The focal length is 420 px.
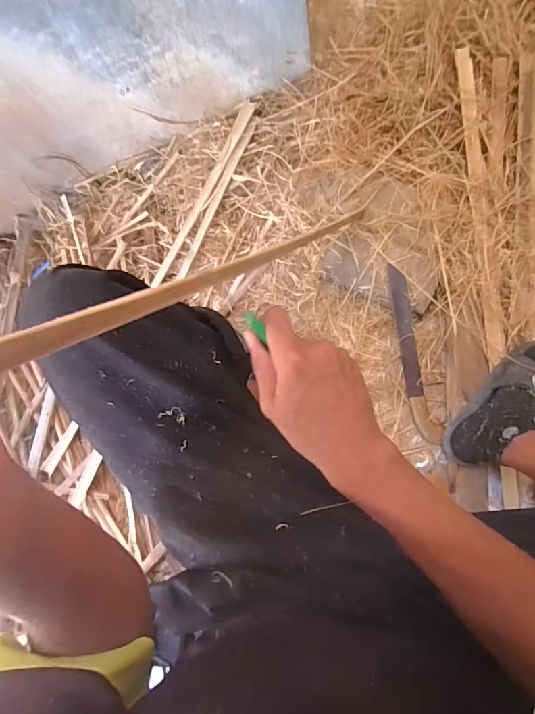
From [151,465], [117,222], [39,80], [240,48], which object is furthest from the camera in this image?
[117,222]

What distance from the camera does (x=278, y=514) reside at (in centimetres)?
40.3

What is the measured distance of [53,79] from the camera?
0.681 m

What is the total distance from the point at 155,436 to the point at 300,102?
0.743 metres

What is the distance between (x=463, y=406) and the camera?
693mm

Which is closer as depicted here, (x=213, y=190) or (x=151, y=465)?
(x=151, y=465)

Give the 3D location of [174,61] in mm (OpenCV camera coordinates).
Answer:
(-155, -499, 724)

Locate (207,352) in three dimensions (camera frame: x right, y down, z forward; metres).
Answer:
(-0.058, -0.004, 0.414)

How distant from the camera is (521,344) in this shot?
0.699m

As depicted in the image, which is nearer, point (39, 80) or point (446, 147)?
point (39, 80)

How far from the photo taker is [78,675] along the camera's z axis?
26.5 cm

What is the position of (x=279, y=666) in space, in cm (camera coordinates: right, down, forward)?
(0.9, 21.6, 29.0)

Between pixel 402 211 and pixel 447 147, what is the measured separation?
0.506ft

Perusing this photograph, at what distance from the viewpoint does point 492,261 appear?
69.4cm

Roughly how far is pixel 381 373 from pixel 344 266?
21.0 cm

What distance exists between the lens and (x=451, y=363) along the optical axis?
2.346ft

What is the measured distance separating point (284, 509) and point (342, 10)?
1062 millimetres

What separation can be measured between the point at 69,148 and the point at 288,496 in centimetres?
76.8

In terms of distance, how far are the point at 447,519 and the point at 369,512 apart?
0.052 meters

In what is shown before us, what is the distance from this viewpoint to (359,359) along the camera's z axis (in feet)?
2.564

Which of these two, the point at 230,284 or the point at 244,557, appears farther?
the point at 230,284

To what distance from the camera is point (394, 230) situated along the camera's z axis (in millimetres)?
740

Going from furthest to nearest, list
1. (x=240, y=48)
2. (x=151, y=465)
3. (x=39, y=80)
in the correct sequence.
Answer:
(x=240, y=48), (x=39, y=80), (x=151, y=465)
